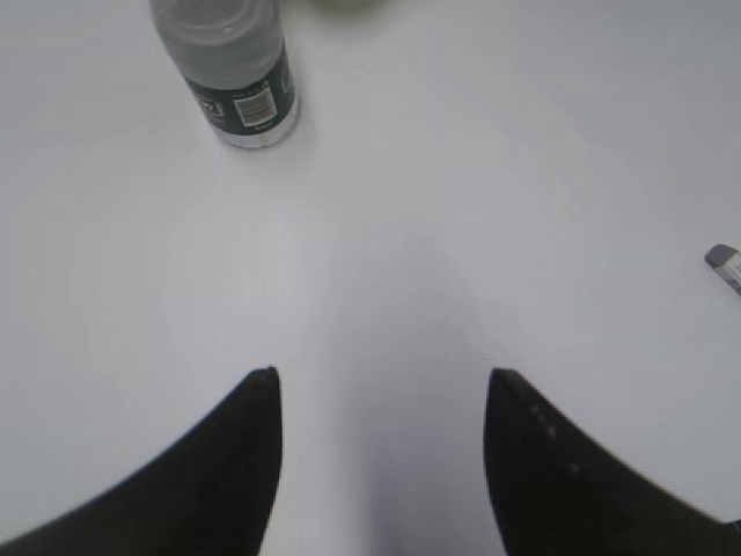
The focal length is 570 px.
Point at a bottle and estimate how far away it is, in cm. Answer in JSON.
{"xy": [225, 45], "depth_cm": 27.2}
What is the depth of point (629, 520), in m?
0.067
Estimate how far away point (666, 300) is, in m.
0.353
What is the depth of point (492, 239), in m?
0.360
